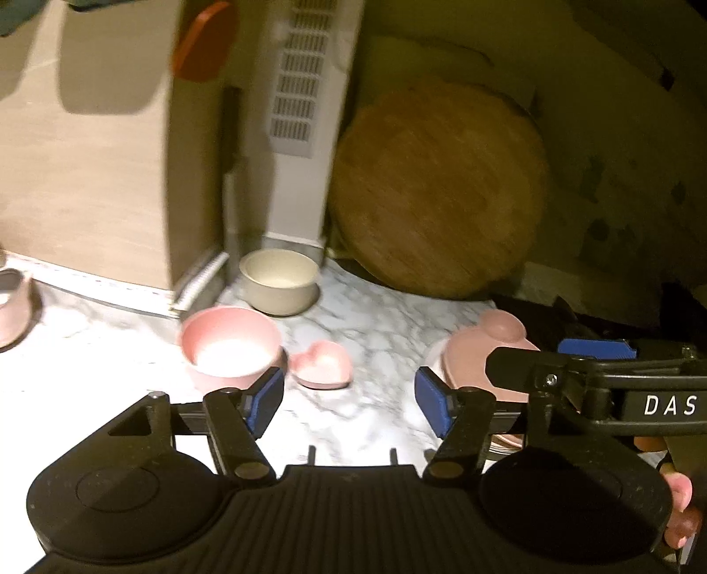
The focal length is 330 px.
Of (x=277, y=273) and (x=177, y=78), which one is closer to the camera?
(x=177, y=78)

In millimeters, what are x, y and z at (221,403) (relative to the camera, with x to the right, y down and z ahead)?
(-38, 32, 88)

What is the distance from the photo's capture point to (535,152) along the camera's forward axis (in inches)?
16.88

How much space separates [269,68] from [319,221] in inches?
10.72

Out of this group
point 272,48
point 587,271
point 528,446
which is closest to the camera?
point 528,446

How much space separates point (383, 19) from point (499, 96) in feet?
0.881

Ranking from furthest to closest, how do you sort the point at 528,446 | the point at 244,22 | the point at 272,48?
the point at 272,48 → the point at 244,22 → the point at 528,446

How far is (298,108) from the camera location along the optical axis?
449mm

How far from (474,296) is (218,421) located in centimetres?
62.9

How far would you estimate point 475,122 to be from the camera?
417 mm

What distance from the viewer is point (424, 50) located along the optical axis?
0.461m

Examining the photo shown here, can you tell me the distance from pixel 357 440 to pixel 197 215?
1.070 feet

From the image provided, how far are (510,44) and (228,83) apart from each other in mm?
529

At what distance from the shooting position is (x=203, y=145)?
1.113 ft

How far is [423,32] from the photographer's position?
1.497 ft

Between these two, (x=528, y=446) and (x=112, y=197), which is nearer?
(x=528, y=446)

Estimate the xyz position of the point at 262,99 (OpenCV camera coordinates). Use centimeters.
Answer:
(-13.8, -30.5, 44.0)

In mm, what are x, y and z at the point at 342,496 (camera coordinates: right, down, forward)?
(-2, 37, 53)

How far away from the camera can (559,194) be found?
61.6 cm

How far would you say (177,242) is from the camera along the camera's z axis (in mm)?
340

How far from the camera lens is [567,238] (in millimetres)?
670

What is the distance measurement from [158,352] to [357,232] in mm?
350

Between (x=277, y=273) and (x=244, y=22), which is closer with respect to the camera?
(x=244, y=22)
